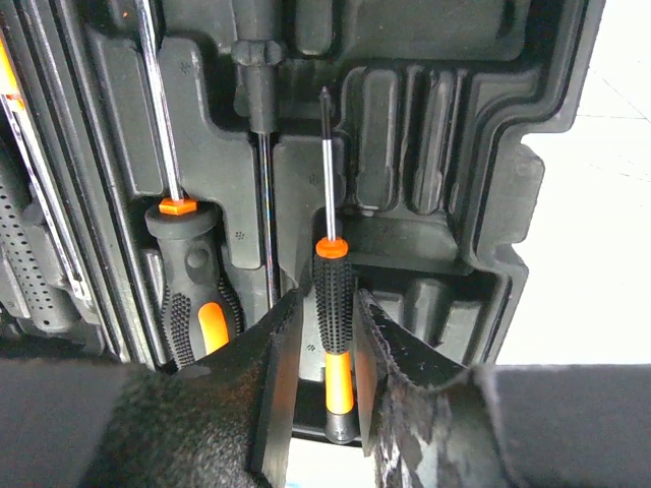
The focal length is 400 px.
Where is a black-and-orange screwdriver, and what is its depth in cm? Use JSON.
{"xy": [333, 269], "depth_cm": 13.1}
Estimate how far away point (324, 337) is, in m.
0.146
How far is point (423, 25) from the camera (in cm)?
11.5
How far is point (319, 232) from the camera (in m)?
0.141
